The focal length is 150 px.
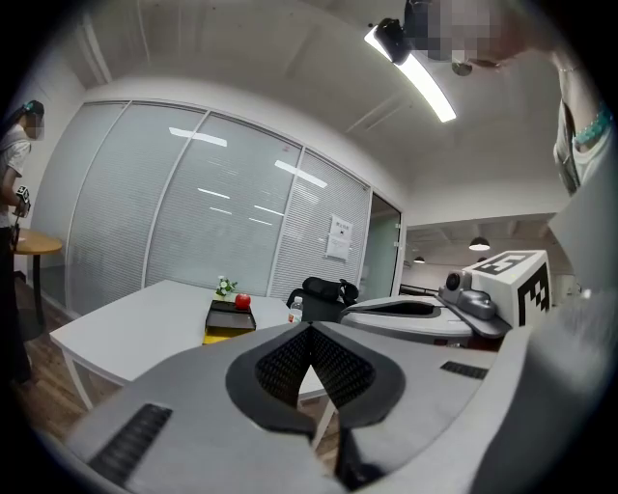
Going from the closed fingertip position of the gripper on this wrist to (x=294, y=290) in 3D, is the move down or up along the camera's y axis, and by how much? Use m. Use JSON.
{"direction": "down", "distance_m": 0.342}

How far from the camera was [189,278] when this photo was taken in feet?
3.270

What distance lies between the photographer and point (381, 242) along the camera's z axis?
8.273ft

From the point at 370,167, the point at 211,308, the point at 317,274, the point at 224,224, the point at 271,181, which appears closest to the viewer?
the point at 211,308

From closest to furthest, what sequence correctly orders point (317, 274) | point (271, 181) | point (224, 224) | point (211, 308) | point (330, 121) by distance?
point (211, 308) → point (224, 224) → point (271, 181) → point (317, 274) → point (330, 121)

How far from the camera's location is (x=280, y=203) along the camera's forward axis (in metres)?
1.373

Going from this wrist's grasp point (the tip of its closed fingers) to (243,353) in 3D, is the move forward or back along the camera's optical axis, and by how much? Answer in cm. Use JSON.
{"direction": "back", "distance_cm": 5.0}

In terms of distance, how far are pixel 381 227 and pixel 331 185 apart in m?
1.434

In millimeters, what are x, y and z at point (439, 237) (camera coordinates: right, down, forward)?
(4105, -291, 3721)

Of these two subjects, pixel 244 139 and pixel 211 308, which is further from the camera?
pixel 244 139

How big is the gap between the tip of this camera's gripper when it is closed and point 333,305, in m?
1.033

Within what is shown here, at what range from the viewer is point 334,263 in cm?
165.3

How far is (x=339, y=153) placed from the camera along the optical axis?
5.711 ft

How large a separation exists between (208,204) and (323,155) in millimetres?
1369

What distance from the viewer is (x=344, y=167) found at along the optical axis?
172.2 cm

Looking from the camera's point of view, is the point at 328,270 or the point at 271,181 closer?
the point at 271,181

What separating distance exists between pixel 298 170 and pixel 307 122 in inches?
31.47

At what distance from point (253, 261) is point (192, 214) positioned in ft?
2.201

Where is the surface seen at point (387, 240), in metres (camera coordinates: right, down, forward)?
(1.407, -0.114, 2.464)

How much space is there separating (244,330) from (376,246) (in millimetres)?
2482

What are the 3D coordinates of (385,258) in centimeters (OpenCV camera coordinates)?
(134.5, 19.8, 242.2)

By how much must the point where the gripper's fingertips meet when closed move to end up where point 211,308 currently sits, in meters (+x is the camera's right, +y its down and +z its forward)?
(-0.469, 0.235, 0.470)

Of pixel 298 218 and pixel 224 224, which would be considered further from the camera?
pixel 298 218

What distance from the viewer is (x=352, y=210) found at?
180.7cm

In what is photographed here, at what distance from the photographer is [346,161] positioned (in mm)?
1789

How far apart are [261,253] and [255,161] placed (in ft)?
2.954

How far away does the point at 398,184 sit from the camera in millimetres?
2362
